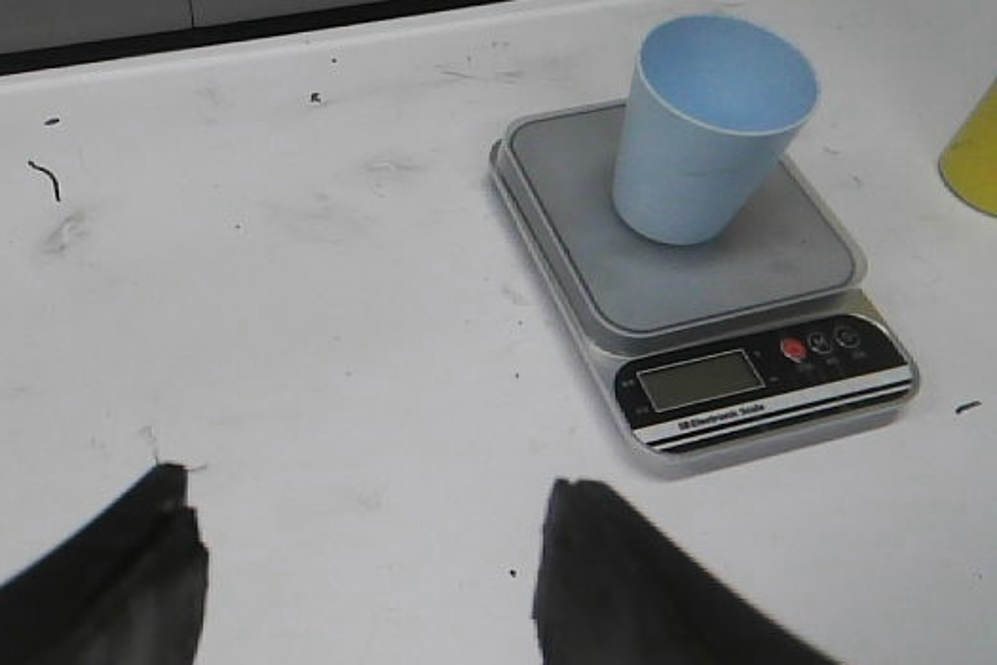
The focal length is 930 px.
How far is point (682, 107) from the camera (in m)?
0.434
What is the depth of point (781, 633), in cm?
8.2
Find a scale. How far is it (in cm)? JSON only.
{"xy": [737, 346], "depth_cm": 42.7}
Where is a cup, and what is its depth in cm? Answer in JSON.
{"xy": [724, 90], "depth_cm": 42.6}
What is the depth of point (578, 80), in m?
0.568
